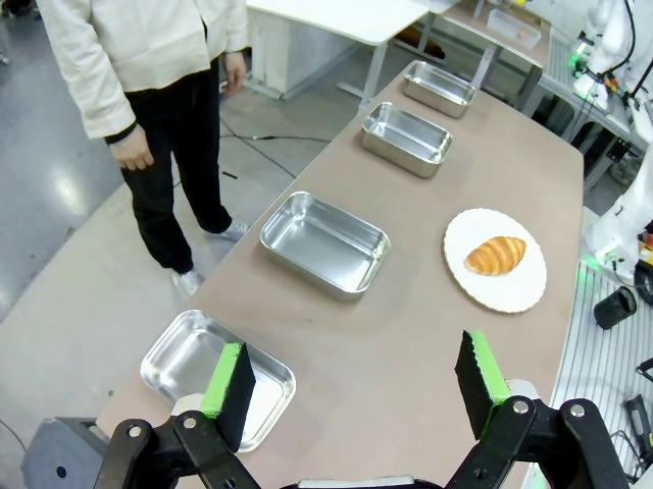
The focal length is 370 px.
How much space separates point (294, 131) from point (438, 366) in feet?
5.908

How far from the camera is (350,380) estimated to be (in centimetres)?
50.7

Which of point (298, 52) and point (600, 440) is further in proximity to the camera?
point (298, 52)

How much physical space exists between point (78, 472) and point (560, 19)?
3329 mm

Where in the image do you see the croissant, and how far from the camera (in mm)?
(495, 256), 612 mm

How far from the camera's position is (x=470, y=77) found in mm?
2547

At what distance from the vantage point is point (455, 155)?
2.614ft

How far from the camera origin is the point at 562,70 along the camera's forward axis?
1333 mm

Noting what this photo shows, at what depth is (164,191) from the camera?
1053 mm

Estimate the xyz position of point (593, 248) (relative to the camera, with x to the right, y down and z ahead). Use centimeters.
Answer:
(74.9, -0.5, 85.2)

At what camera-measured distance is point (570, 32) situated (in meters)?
1.818

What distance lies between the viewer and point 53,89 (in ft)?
6.600

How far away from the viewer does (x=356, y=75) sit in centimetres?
247.5

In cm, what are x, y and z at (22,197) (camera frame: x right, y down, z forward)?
(-168.8, -29.4, 154.8)

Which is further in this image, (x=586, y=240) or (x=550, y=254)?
(x=586, y=240)

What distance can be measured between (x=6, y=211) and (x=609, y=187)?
3963 millimetres

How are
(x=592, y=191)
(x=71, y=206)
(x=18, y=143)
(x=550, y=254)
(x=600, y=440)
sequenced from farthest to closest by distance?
(x=592, y=191)
(x=18, y=143)
(x=71, y=206)
(x=550, y=254)
(x=600, y=440)

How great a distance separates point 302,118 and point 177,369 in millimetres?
1936
